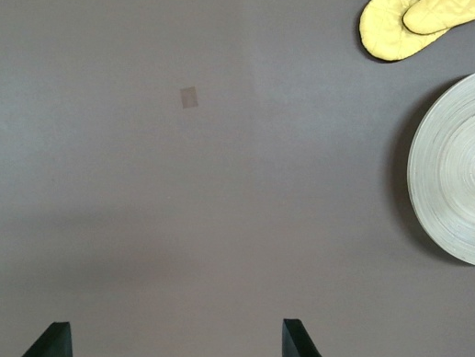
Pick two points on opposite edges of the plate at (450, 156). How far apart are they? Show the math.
True size ≈ 23.9 cm
Edge pixels: (450, 88), (450, 252)
Size in the image = 252 - 88 = 164 px
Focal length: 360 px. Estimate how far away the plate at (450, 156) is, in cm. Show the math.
Depth = focal length · true size / size in the image = 360 · 23.9 / 164 = 52.5 cm
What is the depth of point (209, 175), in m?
0.56
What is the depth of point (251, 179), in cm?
55.7
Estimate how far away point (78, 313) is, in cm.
59.2
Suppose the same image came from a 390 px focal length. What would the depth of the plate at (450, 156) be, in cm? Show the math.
Depth = focal length · true size / size in the image = 390 · 23.9 / 164 = 56.8 cm
